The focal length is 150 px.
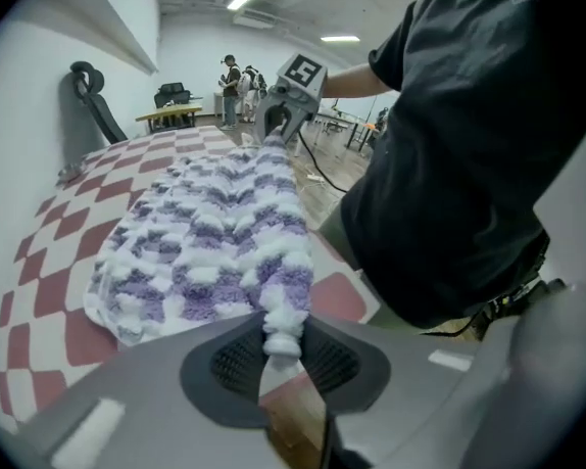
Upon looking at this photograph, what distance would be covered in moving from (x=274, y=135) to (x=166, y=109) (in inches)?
68.71

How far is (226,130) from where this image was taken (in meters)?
3.004

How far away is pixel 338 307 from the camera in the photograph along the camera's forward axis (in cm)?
16.6

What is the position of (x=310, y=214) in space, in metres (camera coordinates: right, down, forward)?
(0.185, -0.211, 1.573)

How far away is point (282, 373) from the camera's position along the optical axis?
4.29 inches

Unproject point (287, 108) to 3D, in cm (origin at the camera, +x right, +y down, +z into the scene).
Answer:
(-0.7, -25.2, 25.7)

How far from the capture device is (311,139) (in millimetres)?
3448

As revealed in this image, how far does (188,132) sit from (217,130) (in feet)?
0.368

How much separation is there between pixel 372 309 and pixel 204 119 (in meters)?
5.407

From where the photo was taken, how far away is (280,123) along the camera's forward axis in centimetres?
29.3

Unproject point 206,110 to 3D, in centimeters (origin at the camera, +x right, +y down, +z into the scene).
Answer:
(-250.9, -373.6, 344.5)

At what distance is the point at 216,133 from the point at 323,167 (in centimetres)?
231.3

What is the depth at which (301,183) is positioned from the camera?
1942mm

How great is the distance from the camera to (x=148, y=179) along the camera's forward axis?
0.221 metres

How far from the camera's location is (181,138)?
1.245 feet

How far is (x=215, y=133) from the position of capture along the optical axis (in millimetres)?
450
